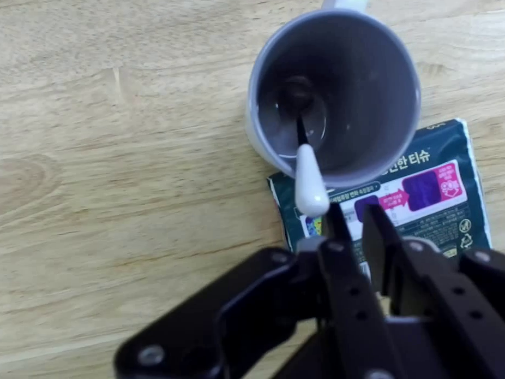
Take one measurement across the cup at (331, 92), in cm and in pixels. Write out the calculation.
Physical size ≈ 8.2 cm
Endpoints: (279, 29), (391, 164)
Apparent size = √((391 - 279)² + (164 - 29)²) = 175 px
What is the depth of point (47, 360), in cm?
29.9
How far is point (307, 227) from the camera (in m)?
0.294
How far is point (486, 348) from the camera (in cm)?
7.6
